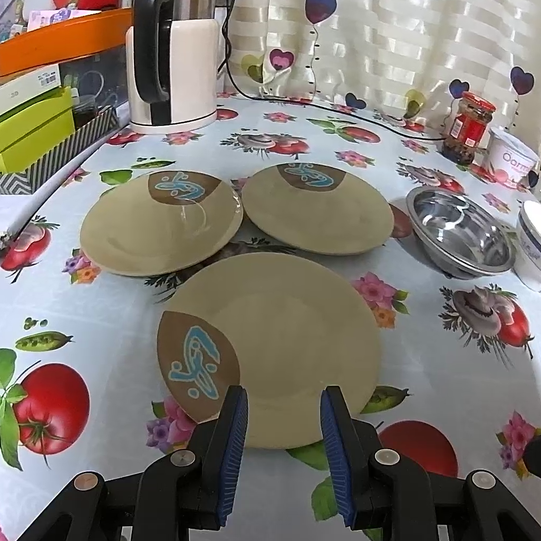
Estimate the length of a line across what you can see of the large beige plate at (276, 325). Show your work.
Actual size ~ 14.9 cm
Opposite edges: (168, 301), (370, 395)
Size in pixels = sqrt((370 - 168)**2 + (395 - 301)**2) = 223 px
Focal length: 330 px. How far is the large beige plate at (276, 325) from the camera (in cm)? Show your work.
Distance = focal length * actual size / size in pixels = 330 * 14.9 / 223 = 22.0 cm
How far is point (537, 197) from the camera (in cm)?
60.0
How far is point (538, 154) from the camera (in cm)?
45.6
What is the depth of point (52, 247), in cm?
25.6
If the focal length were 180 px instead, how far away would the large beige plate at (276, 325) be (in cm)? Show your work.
Distance = focal length * actual size / size in pixels = 180 * 14.9 / 223 = 12.0 cm
